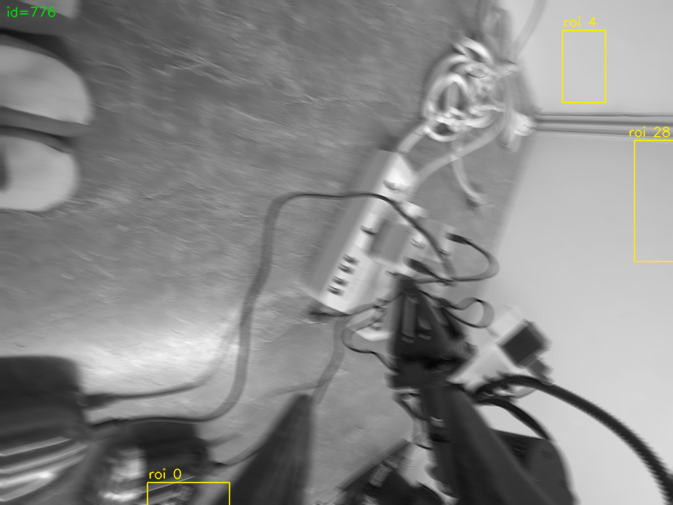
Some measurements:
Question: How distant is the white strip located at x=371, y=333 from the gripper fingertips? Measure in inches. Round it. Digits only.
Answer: 9

